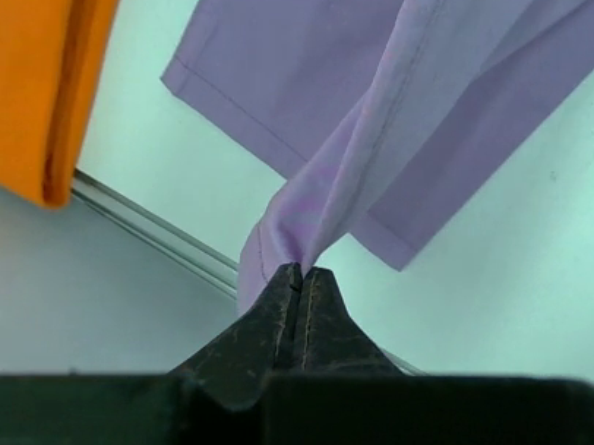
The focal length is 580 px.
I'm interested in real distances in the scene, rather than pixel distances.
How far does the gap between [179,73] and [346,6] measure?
11.0cm

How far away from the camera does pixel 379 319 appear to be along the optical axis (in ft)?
1.222

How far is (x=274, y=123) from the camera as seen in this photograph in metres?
0.341

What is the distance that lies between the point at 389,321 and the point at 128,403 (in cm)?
34.7

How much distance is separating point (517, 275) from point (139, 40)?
26.4cm

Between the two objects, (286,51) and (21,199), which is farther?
(21,199)

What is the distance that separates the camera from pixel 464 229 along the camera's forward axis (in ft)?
1.077

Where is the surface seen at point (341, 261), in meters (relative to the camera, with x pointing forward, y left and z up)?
(0.365, -0.029, -0.025)

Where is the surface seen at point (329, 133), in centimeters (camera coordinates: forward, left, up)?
(33.1, -1.9, 5.1)

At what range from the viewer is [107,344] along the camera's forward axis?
0.358m

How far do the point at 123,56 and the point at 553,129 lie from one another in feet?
0.833

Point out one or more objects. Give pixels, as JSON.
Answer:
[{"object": "trousers", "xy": [486, 22]}]

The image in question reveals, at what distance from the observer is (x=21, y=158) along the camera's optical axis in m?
0.376

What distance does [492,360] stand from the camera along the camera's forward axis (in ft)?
1.172

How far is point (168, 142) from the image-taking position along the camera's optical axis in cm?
37.1

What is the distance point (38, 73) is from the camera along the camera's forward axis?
0.345 m

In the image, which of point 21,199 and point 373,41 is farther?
point 21,199

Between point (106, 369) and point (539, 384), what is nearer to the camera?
point (539, 384)
